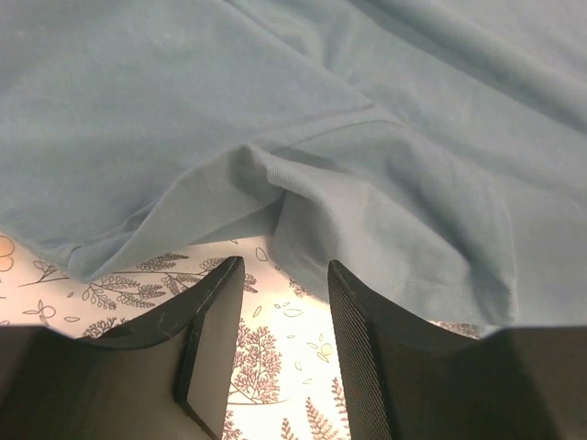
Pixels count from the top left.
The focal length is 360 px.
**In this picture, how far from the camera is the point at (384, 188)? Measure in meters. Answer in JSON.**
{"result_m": 0.203}

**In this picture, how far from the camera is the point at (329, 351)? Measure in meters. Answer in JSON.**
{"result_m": 0.214}

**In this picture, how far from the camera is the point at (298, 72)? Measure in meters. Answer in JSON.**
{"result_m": 0.198}

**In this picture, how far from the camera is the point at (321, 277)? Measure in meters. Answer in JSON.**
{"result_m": 0.200}

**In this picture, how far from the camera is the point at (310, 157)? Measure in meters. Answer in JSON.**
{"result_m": 0.196}

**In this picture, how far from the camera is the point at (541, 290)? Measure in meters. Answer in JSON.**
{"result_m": 0.260}

